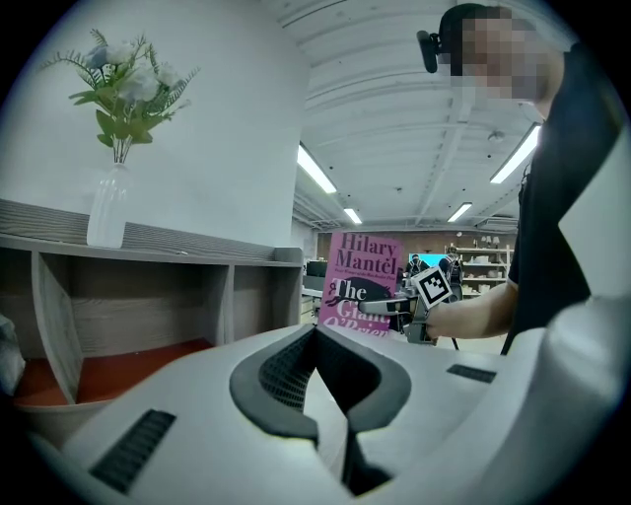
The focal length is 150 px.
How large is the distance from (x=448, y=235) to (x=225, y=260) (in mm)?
5125

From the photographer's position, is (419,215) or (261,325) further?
(419,215)

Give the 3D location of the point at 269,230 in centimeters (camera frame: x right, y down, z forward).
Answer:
(-16.4, -8.3, 53.1)

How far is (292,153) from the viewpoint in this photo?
631mm

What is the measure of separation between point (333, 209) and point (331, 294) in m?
3.952

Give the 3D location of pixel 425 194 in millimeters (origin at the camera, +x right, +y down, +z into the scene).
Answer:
(2384, -1253, 2661)

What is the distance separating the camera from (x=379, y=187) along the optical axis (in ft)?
9.205

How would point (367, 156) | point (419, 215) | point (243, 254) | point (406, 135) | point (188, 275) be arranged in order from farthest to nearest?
point (419, 215)
point (367, 156)
point (406, 135)
point (243, 254)
point (188, 275)

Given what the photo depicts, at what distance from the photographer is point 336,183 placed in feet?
9.350

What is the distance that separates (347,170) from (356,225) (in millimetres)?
2188

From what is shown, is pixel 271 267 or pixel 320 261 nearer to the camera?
pixel 271 267

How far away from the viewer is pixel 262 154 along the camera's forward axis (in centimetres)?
47.2

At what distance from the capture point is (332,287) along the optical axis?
1.058ft

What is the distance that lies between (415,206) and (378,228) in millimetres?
1214

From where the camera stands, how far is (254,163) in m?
0.446

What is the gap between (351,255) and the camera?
32.8 centimetres

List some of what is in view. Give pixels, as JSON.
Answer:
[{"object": "shelf", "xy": [148, 296]}]

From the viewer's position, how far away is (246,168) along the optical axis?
0.420 metres
